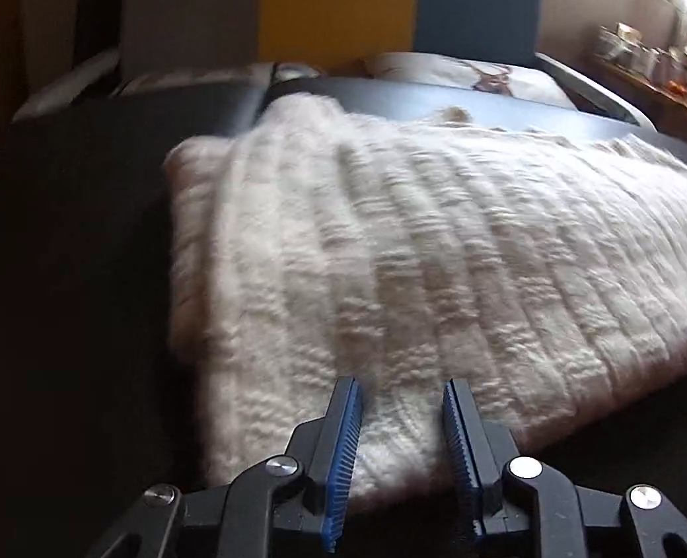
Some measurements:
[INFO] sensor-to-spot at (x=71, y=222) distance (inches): 9.5
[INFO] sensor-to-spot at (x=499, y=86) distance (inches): 30.9
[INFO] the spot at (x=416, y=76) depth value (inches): 30.9
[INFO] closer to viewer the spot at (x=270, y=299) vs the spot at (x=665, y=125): spot at (x=270, y=299)
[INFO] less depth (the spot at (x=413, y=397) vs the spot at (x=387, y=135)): spot at (x=413, y=397)
